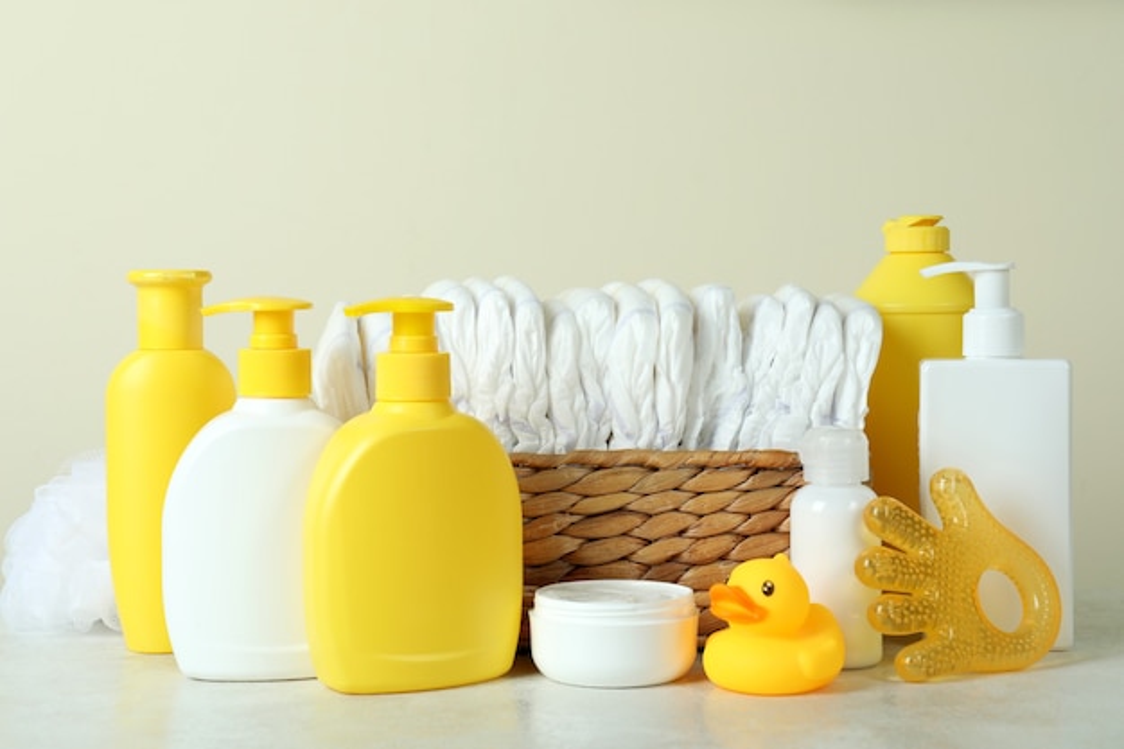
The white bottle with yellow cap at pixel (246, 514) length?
approx. 17.5 centimetres

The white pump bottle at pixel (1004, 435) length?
approx. 18.8 centimetres

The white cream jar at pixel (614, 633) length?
approx. 7.4 centimetres

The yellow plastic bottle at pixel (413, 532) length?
approx. 17.5 centimetres

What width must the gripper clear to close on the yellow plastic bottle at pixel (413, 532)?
approx. 9.6 centimetres

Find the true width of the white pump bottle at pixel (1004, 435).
approx. 7.2 centimetres

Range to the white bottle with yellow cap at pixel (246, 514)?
approx. 104.1 centimetres

